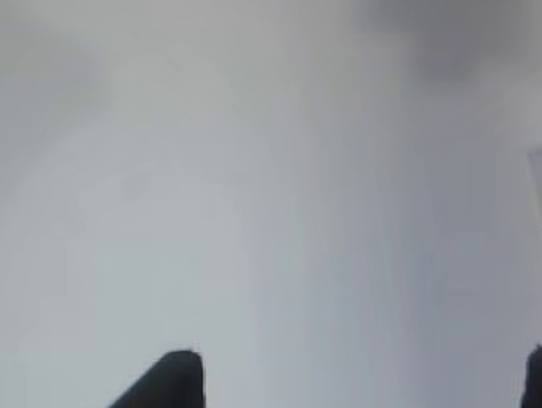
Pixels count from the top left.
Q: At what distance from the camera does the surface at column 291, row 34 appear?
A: Somewhere near 0.322 metres.
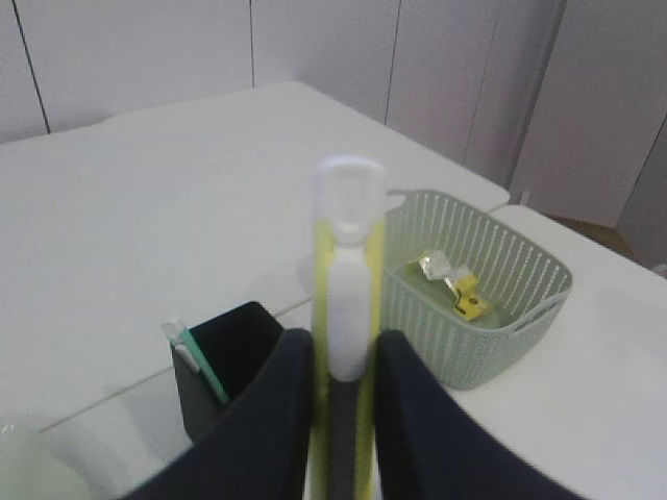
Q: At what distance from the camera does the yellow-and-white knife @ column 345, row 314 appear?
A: Somewhere near 0.103 metres.
